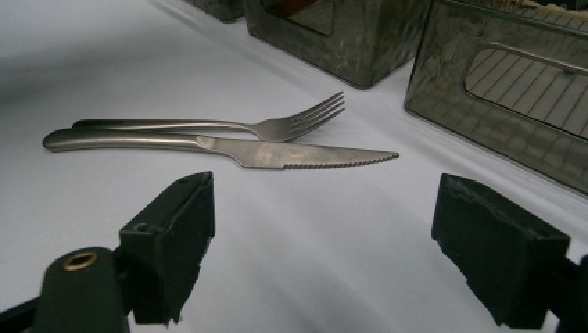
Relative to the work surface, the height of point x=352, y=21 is 4.8 cm.
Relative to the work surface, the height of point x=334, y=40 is 3.0 cm.
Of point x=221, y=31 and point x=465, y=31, point x=465, y=31 is higher.
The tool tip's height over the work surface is 4.8 cm.
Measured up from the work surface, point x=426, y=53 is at 4.2 cm.
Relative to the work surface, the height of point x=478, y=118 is 1.7 cm.
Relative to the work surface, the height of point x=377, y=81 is 0.0 cm.
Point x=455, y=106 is 1.8 cm above the work surface.
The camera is 13.7 cm above the work surface.
